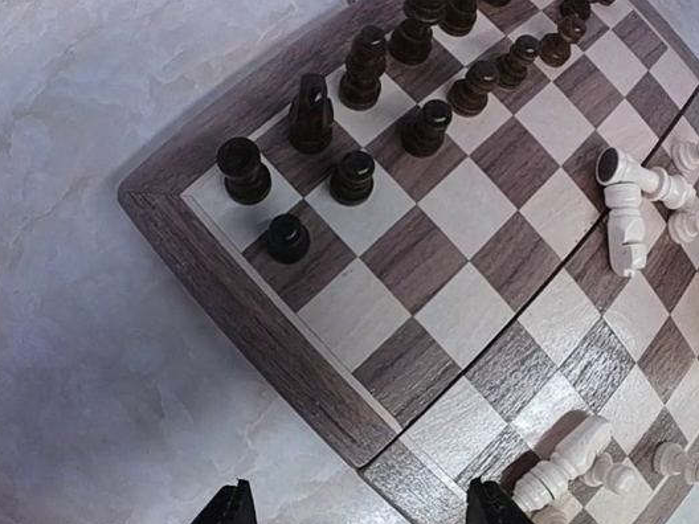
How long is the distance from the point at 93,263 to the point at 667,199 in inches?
10.22

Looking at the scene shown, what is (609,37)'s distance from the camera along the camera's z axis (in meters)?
0.20

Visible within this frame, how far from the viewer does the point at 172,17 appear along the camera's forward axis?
0.669ft

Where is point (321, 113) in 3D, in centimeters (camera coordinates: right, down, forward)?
(-0.9, -4.7, 14.4)

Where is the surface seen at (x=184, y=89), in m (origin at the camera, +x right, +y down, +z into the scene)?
(-0.077, -0.081, 0.200)

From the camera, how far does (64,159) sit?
19.0 centimetres

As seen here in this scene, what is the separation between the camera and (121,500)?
173 millimetres

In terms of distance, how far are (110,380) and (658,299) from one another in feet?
0.81

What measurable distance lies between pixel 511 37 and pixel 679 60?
11.4cm

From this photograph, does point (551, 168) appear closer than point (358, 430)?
No

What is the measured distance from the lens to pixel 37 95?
193 mm

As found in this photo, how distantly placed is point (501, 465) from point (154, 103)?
0.22 metres

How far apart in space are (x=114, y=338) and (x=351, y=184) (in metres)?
0.12

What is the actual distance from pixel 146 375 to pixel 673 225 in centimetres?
24.8

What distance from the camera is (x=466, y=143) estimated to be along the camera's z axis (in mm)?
182

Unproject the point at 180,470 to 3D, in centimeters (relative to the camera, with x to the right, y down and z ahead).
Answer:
(-7.3, 8.9, 17.8)

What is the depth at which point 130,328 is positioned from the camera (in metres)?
0.18

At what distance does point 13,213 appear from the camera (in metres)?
0.18

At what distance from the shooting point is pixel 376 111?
0.592ft

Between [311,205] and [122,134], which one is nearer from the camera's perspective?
[311,205]

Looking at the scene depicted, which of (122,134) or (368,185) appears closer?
(368,185)
